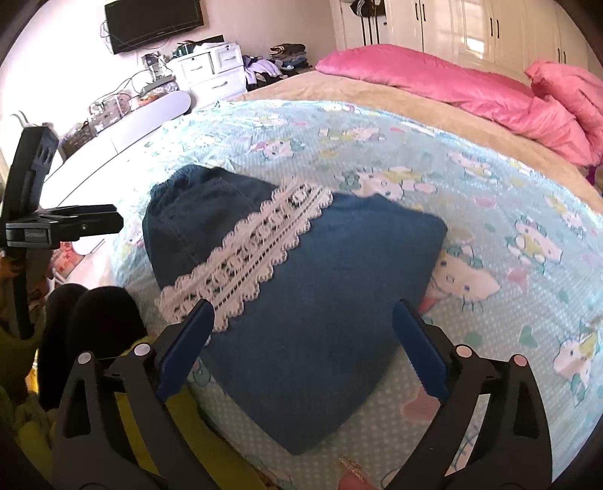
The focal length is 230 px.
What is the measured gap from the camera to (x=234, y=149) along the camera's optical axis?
1.458 ft

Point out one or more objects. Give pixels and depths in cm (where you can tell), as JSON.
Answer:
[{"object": "pink duvet", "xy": [470, 87], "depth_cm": 50.7}, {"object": "wall TV", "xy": [154, 22]}, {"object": "pants", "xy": [320, 264], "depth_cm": 20.4}]

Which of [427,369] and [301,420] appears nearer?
[427,369]

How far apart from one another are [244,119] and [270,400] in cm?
65.3

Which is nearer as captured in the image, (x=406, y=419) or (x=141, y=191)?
(x=406, y=419)

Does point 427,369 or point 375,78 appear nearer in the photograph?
point 427,369

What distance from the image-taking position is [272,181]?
1.115 ft

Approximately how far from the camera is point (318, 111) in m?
0.547

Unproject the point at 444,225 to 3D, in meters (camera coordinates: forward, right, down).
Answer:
(0.209, 0.150, -0.015)

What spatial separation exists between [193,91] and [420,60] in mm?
1446

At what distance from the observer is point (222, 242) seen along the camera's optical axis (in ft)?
0.727

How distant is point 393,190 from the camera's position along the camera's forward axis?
284mm

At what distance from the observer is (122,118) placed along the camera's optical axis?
3.261ft

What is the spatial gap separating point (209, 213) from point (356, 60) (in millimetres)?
1178

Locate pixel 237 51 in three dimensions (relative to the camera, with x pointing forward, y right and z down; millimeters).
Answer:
(1312, -498, -1471)

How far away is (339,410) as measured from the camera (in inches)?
4.83

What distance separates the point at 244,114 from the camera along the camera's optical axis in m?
0.618

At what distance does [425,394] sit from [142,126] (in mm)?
1655
